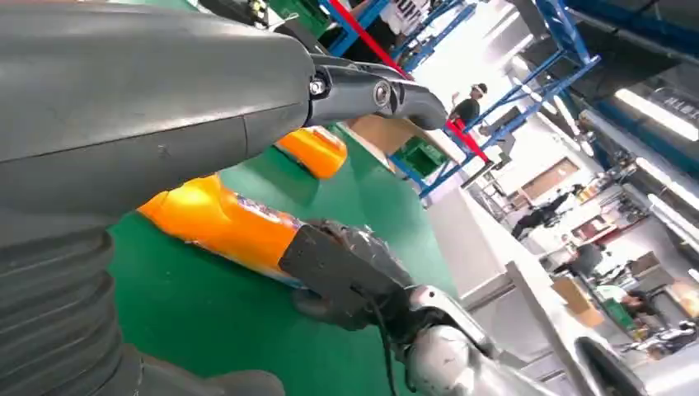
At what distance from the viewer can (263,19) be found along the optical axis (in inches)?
31.70

